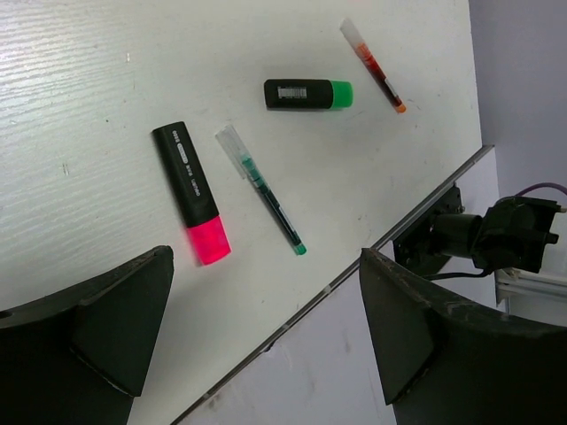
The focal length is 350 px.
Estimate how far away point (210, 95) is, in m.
0.27
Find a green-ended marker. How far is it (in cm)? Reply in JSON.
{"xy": [229, 139], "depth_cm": 27.5}
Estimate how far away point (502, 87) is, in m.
0.61
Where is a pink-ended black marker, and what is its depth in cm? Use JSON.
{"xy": [198, 207], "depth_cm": 25.0}
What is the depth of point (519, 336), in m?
0.05
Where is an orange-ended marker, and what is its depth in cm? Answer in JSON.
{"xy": [349, 30], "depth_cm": 36.7}
